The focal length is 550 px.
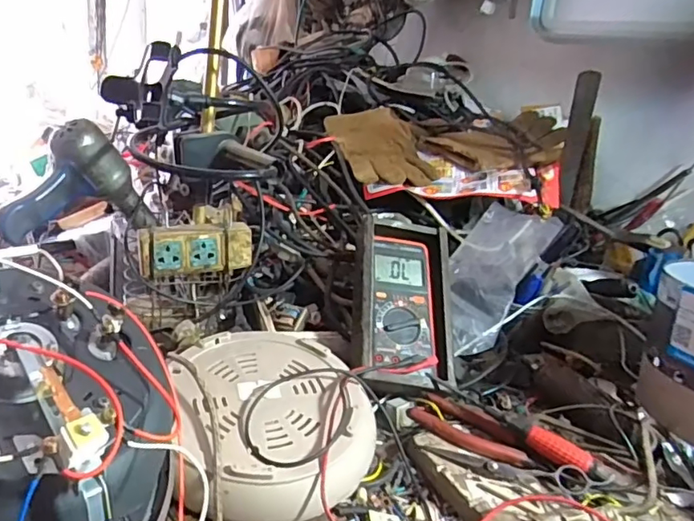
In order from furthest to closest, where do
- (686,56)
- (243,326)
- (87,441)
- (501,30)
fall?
(501,30), (686,56), (243,326), (87,441)

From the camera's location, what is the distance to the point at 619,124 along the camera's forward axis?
40.78 inches

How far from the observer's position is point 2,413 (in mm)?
278

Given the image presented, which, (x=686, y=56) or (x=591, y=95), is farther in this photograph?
(x=686, y=56)

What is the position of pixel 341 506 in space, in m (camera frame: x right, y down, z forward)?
(-0.007, 0.213, 0.482)

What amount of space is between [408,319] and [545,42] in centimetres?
71.1

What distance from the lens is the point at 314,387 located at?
55.0 cm

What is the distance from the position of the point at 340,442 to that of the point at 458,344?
26.7cm

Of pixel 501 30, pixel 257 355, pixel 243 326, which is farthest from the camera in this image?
pixel 501 30

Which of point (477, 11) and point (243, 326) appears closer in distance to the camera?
point (243, 326)

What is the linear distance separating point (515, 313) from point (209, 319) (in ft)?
1.298

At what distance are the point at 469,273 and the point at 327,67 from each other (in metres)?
0.603

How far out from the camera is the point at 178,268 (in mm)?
633

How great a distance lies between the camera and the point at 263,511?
0.439m

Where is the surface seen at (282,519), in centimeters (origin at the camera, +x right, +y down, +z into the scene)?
(-5.3, 20.8, 44.0)

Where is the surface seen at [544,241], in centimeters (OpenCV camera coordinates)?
(24.9, -2.5, 72.9)

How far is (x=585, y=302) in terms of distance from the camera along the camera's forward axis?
739mm

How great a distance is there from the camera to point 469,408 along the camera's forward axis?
1.918 ft

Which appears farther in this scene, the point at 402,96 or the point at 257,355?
the point at 402,96

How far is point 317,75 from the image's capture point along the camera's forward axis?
3.652 ft

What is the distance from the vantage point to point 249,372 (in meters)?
0.553

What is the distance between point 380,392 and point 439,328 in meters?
0.100

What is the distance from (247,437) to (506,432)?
25.2cm
